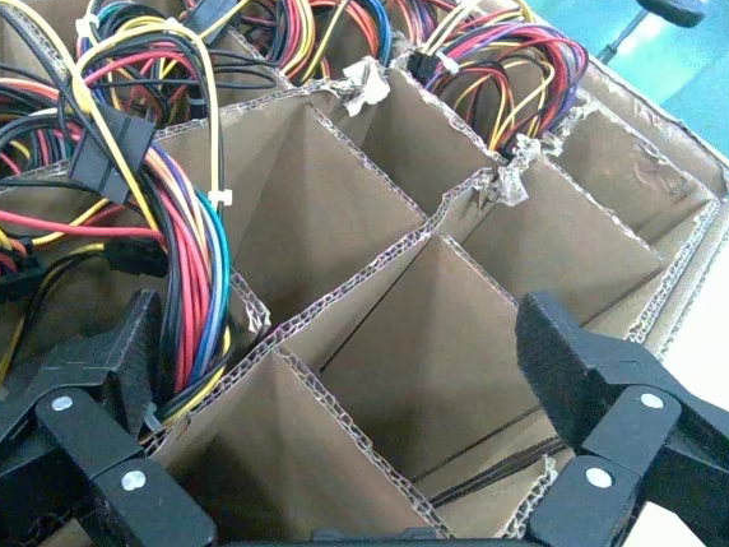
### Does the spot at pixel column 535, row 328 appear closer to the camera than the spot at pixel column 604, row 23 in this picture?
Yes.

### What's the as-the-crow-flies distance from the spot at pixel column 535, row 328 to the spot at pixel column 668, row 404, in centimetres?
Around 4.4 cm, point to point.

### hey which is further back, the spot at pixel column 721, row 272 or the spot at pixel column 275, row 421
The spot at pixel column 721, row 272 is farther.

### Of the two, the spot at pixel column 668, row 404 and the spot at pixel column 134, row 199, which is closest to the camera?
The spot at pixel column 668, row 404 is nearer the lens.

